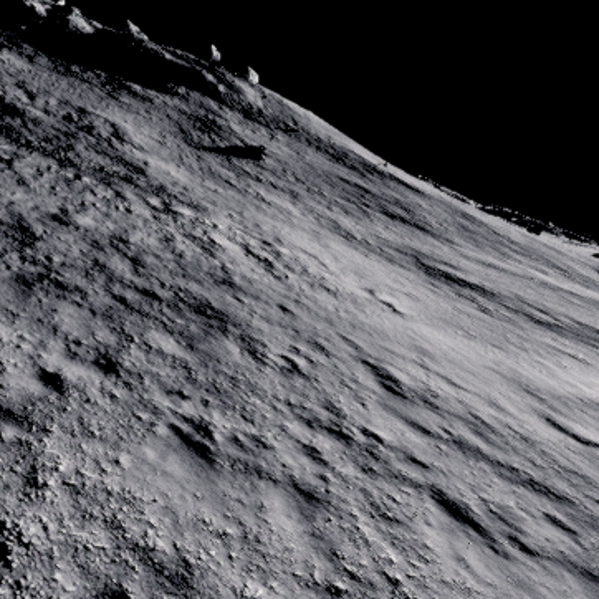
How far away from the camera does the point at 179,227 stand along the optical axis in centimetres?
1934

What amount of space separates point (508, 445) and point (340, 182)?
4052 cm

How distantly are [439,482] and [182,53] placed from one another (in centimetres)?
7205

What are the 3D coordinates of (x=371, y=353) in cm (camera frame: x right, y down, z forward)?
(177, 141, 1383)

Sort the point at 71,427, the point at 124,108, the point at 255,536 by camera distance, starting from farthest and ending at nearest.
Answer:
the point at 124,108
the point at 71,427
the point at 255,536

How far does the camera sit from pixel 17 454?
18.6 ft

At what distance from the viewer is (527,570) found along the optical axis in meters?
7.25

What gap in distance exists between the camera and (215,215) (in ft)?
77.4

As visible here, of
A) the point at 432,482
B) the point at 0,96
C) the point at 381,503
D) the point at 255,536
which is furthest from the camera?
the point at 0,96

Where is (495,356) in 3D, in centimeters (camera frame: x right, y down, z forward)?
(628, 193, 1814)

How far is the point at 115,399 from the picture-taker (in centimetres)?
753

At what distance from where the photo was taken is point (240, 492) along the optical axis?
6542mm

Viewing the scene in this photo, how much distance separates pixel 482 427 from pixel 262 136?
4753cm

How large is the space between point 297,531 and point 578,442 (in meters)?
9.18

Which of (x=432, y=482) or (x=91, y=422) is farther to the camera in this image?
(x=432, y=482)

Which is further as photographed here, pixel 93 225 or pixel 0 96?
pixel 0 96

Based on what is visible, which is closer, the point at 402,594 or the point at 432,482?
the point at 402,594

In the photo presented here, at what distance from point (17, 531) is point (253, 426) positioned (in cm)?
409

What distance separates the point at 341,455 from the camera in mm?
8362

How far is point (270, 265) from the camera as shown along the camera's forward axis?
19109 millimetres

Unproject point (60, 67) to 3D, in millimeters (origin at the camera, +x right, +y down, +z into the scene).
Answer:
(-20990, -20210, 45308)

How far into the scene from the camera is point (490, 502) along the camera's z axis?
28.4ft

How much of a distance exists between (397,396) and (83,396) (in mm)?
6779
